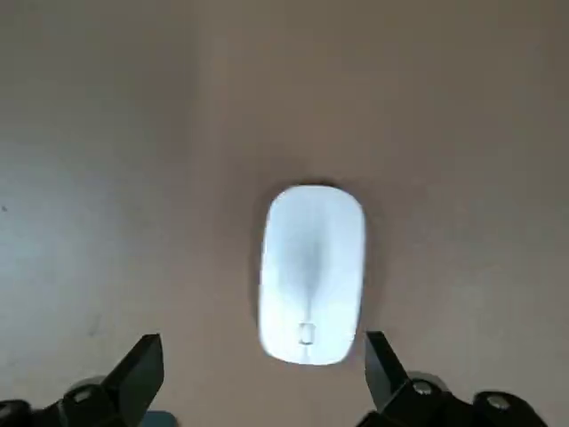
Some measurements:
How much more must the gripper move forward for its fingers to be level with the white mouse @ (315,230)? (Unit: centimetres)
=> 6.0 cm
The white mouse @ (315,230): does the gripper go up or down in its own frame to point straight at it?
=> up
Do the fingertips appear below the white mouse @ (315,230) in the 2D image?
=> yes
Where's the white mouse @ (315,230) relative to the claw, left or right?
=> right
